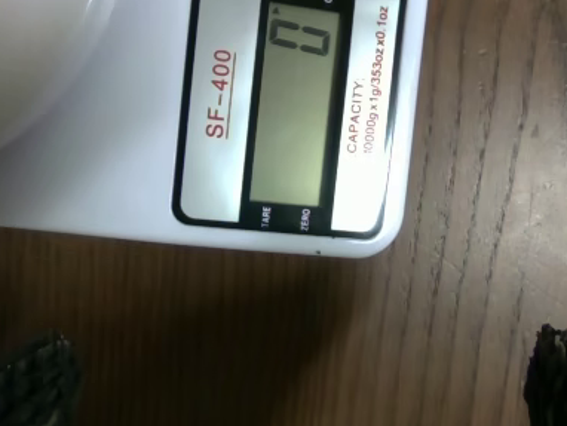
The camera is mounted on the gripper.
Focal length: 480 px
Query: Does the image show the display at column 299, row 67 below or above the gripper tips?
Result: In the image, the display at column 299, row 67 is above the gripper tips.
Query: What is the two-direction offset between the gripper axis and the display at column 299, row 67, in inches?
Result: Move 0.1 in left and 1.8 in up.
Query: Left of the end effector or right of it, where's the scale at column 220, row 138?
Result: That's left.
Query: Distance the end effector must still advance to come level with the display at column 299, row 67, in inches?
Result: Close to 2.3 in.
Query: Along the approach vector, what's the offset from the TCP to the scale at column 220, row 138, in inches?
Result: 1.9 in forward.
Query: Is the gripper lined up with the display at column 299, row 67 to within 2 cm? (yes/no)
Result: No.
